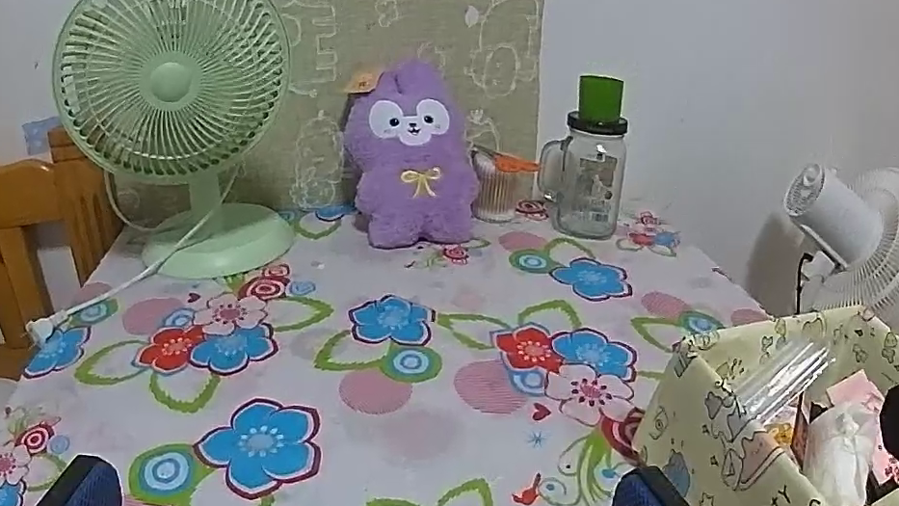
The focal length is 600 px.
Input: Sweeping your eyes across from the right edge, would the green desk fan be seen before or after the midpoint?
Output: After.
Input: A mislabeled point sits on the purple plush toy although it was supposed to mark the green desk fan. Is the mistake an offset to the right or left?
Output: Right.
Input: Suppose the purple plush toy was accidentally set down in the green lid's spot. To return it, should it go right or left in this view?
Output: Left.
